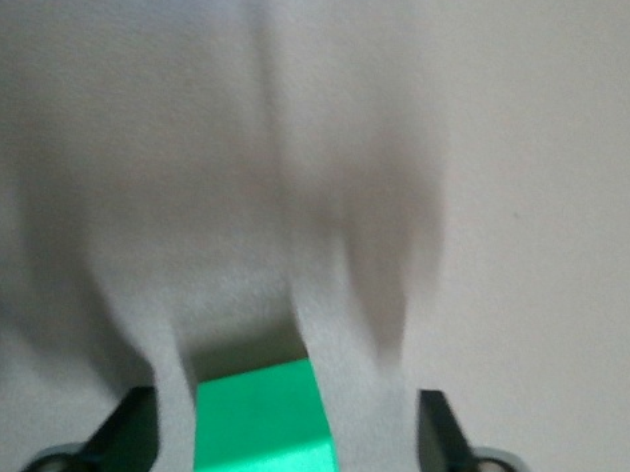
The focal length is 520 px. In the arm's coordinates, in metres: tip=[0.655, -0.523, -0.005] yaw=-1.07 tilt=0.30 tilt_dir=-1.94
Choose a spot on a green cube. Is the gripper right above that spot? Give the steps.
Green cube: pixel (266, 455)
Spot straight below the gripper: (289, 429)
Offset right in the picture: about -0.009 m
Offset up in the picture: about 0.021 m, after correcting for the viewing angle (in raw pixels, the point is below the landing spot)
Picture right, in the arm's axes = (cos(yaw), sin(yaw)) = (cos(-1.07), sin(-1.07)) = (0.480, -0.877)
Picture up, in the arm's axes = (-sin(yaw), cos(yaw)) = (0.877, 0.480)
Move = offset right * picture right + offset up * picture up = -0.009 * (0.480, -0.877) + 0.021 * (0.877, 0.480) = (0.014, 0.018) m
Target = tip + move = (0.655, -0.523) + (0.014, 0.018) = (0.669, -0.505) m
Length of the move = sqrt(0.014^2 + 0.018^2) = 0.023 m
Lined up (within 0.02 m)? 0.023 >= 0.02, so no
